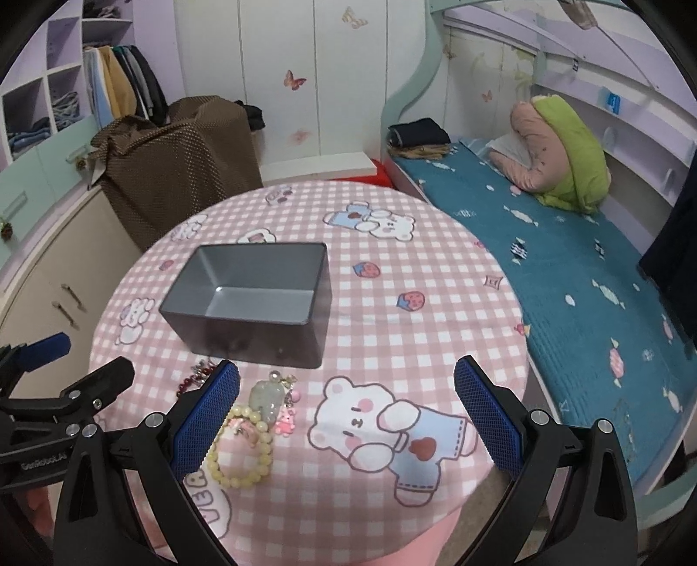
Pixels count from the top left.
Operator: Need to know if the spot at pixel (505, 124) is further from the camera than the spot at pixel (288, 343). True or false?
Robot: True.
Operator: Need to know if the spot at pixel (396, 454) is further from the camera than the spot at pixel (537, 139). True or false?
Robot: False.
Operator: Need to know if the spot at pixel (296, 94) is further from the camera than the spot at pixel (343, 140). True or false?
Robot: False.
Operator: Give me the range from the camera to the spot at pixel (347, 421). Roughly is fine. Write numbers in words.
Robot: Twenty centimetres.
